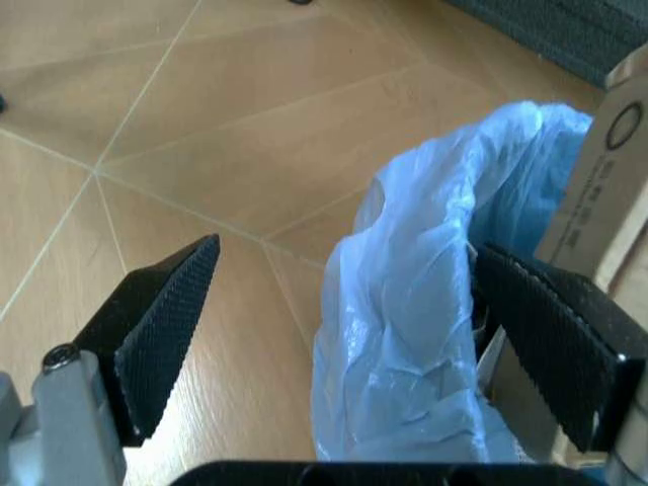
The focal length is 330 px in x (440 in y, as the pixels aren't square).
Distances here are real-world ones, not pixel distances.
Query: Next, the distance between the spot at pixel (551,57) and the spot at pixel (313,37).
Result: Approximately 56.0 centimeters.
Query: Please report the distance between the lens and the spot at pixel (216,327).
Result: Approximately 33.5 centimeters.
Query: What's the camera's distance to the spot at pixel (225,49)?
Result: Approximately 48.9 centimeters.
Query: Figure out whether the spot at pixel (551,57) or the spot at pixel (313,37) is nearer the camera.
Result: The spot at pixel (313,37).
